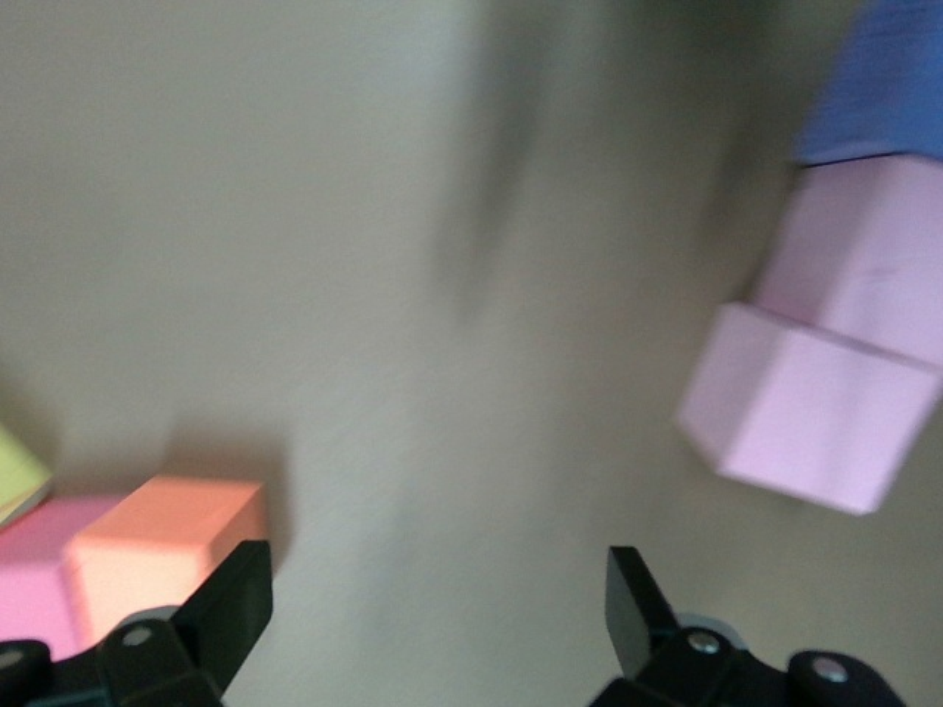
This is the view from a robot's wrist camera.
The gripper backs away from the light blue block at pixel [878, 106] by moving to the left.
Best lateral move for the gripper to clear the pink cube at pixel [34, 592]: right.
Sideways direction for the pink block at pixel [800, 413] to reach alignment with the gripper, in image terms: left.
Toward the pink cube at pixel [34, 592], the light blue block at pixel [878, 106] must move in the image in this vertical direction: down.
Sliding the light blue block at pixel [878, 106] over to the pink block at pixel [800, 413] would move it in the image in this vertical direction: down.
